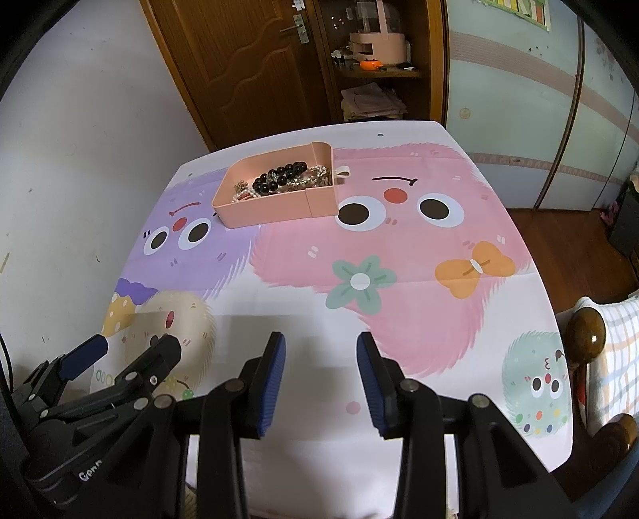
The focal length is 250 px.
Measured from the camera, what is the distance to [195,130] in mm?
1214

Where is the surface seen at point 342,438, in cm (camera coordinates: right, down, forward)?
(1.9, 14.0, 17.6)

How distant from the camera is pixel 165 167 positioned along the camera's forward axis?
1002 millimetres

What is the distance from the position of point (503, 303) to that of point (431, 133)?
0.381 m

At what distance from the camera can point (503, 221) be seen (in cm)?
26.3

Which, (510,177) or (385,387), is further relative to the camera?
(510,177)

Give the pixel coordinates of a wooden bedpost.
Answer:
(587, 335)

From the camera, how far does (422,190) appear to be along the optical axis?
1.041 ft

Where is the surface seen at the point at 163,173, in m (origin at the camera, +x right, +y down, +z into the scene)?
(-0.805, -0.523, 0.985)

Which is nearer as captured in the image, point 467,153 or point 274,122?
point 467,153

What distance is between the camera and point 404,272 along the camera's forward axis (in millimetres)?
252

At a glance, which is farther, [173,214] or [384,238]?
[173,214]

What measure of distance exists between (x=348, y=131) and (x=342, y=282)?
1.187 ft

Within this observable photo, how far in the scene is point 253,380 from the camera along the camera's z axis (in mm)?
85

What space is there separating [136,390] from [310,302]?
192 millimetres

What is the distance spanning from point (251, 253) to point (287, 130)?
137.8 centimetres

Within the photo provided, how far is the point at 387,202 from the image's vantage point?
0.314m

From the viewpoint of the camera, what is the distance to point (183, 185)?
46.4cm
